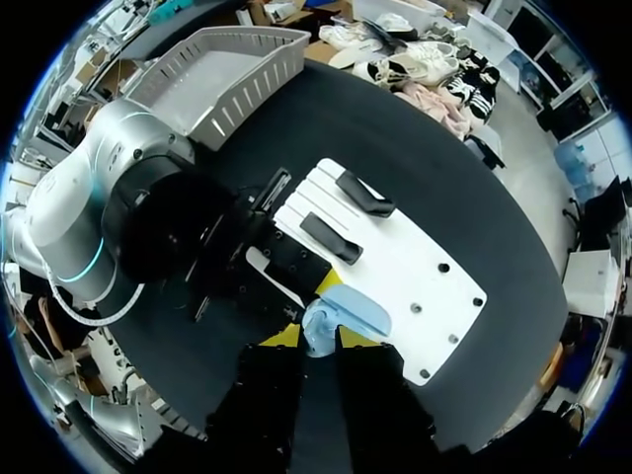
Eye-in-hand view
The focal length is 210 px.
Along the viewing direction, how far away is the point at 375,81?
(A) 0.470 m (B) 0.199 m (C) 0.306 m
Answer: (A) 0.470 m
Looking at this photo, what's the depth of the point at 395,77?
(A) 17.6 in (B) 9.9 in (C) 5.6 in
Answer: (A) 17.6 in
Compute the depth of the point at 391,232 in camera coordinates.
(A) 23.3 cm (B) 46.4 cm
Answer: (A) 23.3 cm
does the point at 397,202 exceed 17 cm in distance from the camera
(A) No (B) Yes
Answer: (B) Yes
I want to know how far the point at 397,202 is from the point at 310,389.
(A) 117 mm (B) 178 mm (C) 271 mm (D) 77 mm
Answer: (C) 271 mm
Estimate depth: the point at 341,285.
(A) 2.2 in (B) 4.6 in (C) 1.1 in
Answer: (B) 4.6 in
